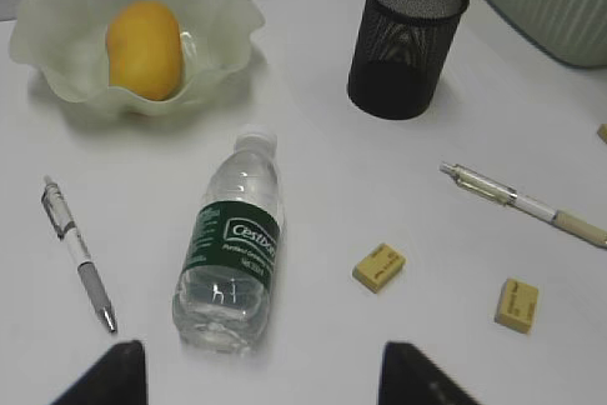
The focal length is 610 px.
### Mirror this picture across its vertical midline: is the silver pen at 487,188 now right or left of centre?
left

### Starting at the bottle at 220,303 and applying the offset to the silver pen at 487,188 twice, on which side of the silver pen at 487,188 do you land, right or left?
right

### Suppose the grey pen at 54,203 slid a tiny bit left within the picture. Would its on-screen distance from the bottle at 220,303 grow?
yes

